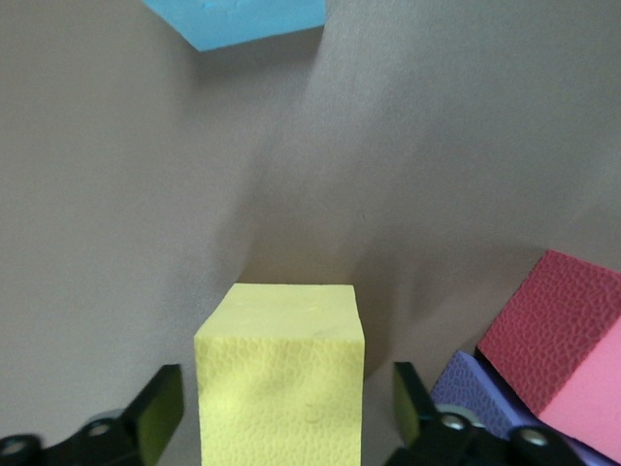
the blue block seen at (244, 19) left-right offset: 16 mm to the left.
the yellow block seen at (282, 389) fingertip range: 33 mm.
